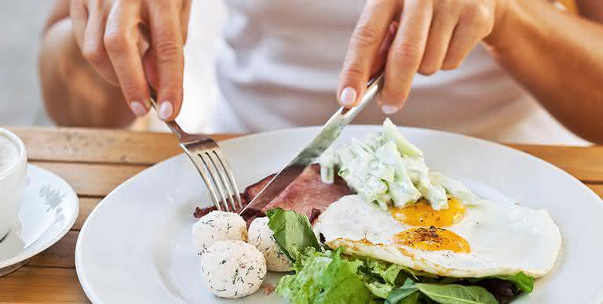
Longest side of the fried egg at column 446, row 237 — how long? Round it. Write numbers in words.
Thirteen centimetres.
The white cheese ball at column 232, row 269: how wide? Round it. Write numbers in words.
Three centimetres.
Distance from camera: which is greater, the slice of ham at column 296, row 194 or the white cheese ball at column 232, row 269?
The slice of ham.
